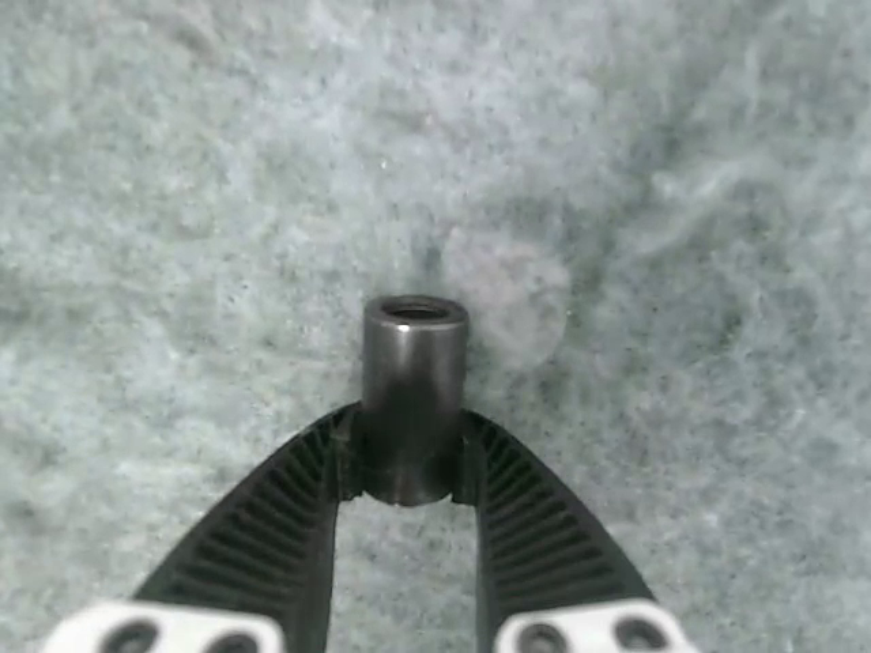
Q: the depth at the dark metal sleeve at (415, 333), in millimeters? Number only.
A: 108
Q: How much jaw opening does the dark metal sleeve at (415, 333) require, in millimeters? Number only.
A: 19
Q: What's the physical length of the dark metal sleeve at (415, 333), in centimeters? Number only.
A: 4.1
